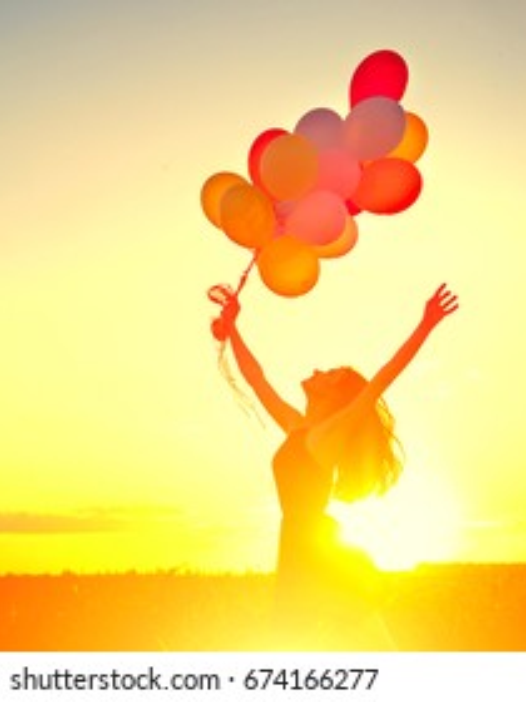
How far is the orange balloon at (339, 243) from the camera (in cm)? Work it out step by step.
Edges: (318, 257), (356, 221)
True size ≈ 30.4 cm
Size in pixels = √((356 − 318)² + (257 − 221)²) = 52 px
Focal length ≈ 1240 px
Depth = focal length × true size ÷ size in pixels = 1240 × 30.4 ÷ 52 = 724.9 cm
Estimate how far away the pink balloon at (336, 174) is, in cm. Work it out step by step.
Edges: (342, 149), (342, 199)
True size ≈ 28.5 cm
Size in pixels = 199 − 149 = 50 px
Depth = focal length × true size ÷ size in pixels = 1240 × 28.5 ÷ 50 = 706.8 cm
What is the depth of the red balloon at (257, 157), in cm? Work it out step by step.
Edges: (280, 128), (253, 185)
True size ≈ 37.4 cm
Size in pixels = √((280 − 253)² + (185 − 128)²) = 63 px
Depth = focal length × true size ÷ size in pixels = 1240 × 37.4 ÷ 63 = 736.1 cm
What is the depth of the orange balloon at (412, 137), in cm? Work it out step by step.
Edges: (418, 115), (401, 159)
True size ≈ 28.3 cm
Size in pixels = √((418 − 401)² + (159 − 115)²) = 47 px
Depth = focal length × true size ÷ size in pixels = 1240 × 28.3 ÷ 47 = 746.6 cm
